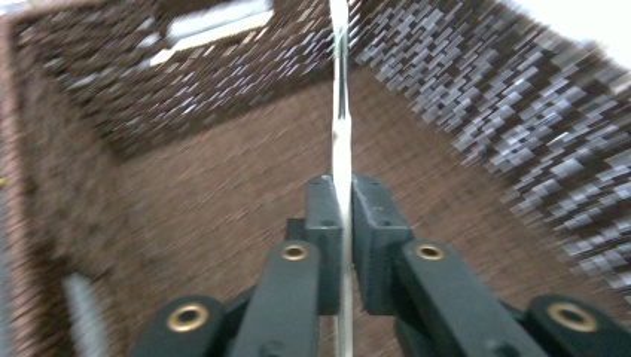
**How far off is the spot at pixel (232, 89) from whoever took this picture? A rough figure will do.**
28 centimetres from the camera.

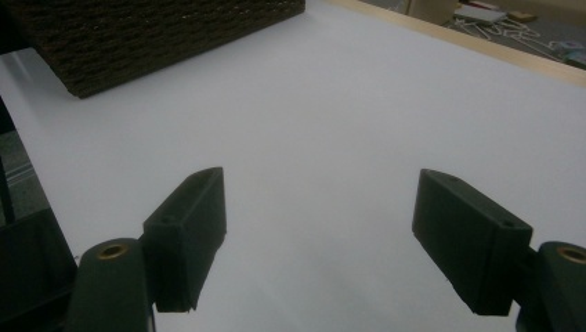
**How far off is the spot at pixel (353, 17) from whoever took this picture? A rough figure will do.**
49 centimetres from the camera.

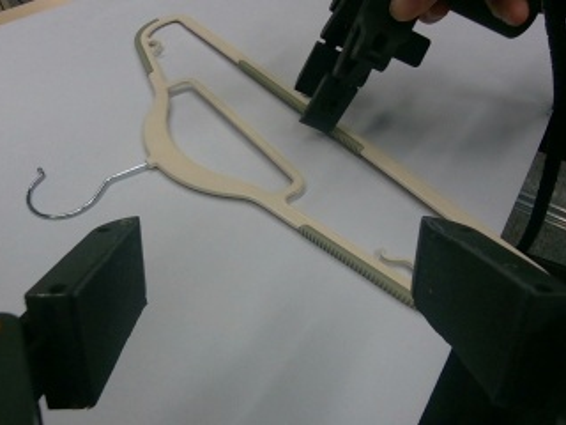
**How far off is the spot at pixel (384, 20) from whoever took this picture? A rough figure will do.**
22 centimetres from the camera.

